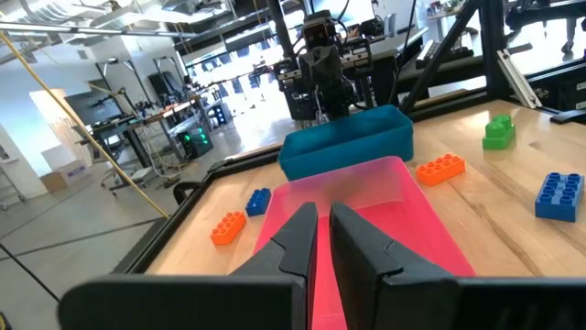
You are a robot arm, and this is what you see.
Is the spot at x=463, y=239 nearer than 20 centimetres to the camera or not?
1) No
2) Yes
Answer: 1)
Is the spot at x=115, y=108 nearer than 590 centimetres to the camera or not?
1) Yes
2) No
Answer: 1)
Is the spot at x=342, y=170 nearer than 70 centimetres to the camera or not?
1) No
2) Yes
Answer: 2)
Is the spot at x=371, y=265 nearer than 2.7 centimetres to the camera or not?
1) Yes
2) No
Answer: 2)
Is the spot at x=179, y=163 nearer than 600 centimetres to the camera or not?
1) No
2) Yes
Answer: 2)
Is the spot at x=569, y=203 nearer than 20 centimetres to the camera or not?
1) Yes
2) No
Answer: 2)
